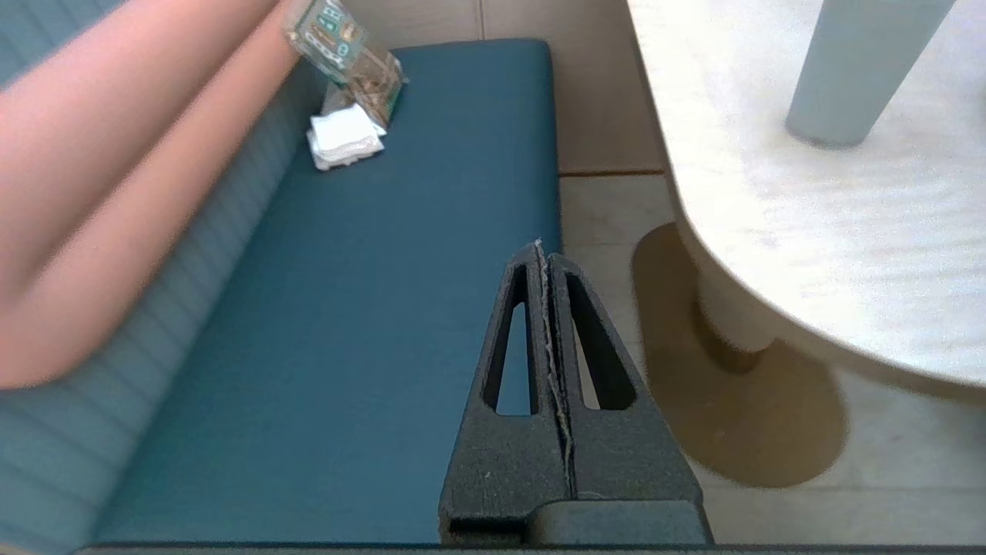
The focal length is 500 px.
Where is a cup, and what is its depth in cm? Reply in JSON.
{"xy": [854, 68], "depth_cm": 35.1}
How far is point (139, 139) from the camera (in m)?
0.58
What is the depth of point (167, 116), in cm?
62.0
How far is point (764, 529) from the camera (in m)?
0.92
